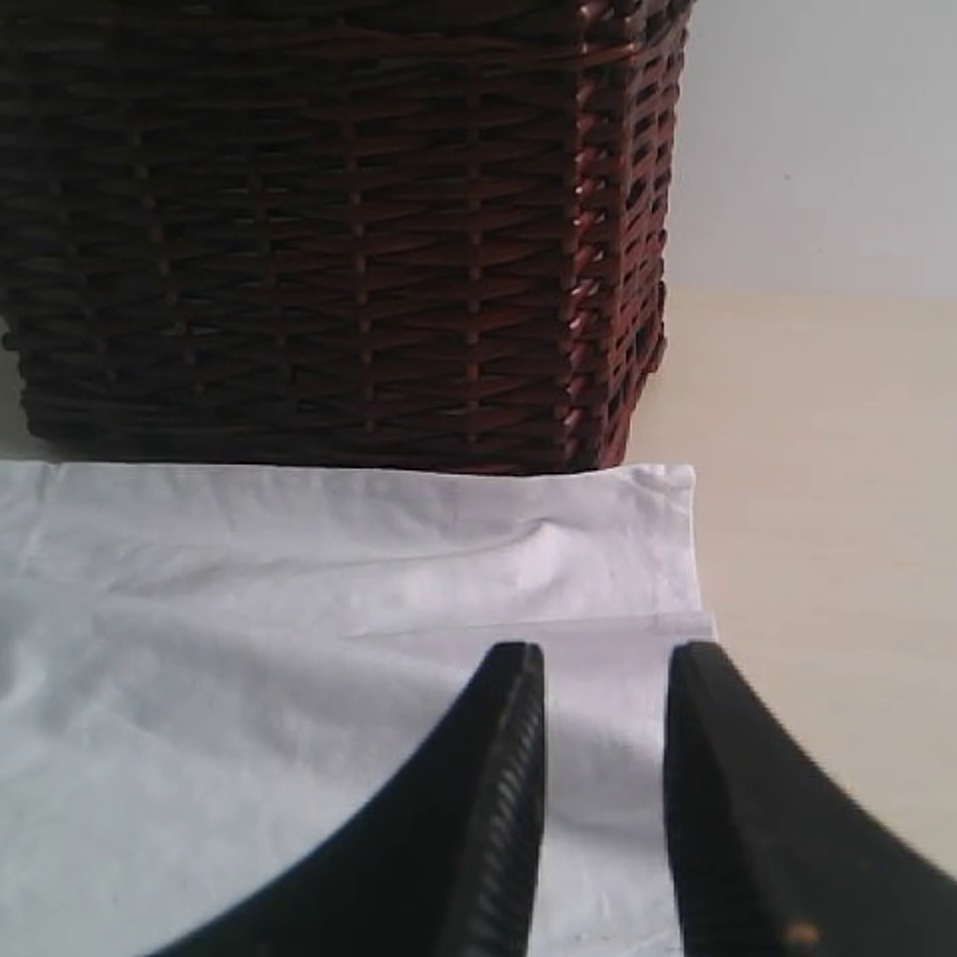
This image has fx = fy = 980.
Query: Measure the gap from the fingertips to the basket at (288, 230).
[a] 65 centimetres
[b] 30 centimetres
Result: [b] 30 centimetres
